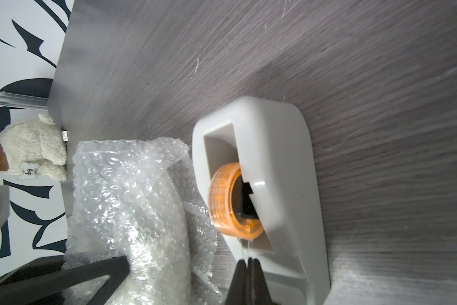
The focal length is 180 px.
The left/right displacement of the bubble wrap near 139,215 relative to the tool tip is 91 mm left.
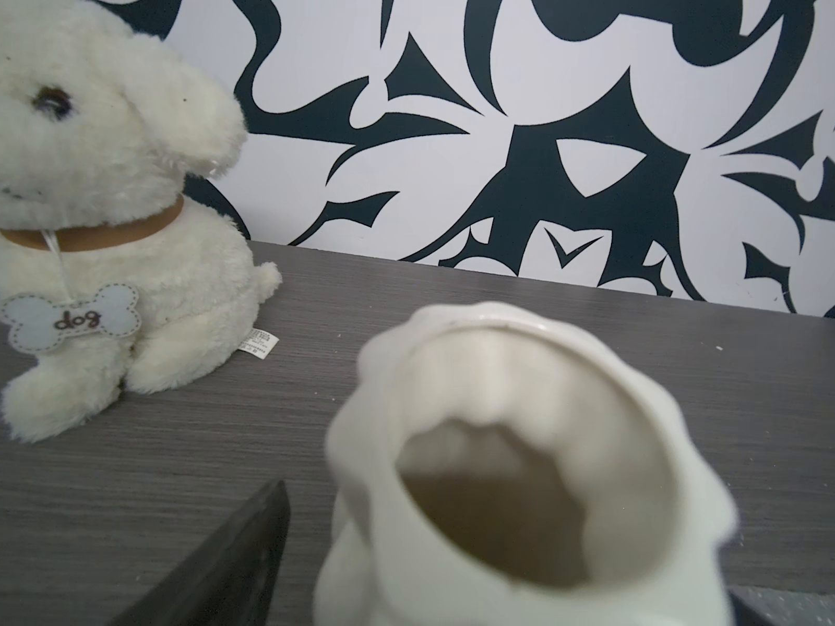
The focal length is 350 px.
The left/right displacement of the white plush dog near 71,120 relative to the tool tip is 159 mm left.
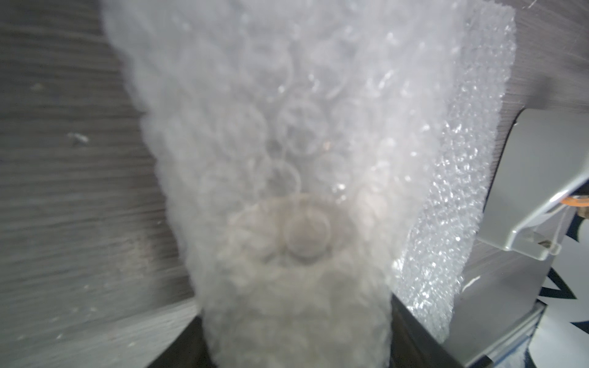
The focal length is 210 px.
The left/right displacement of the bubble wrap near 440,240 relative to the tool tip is 113 mm right.
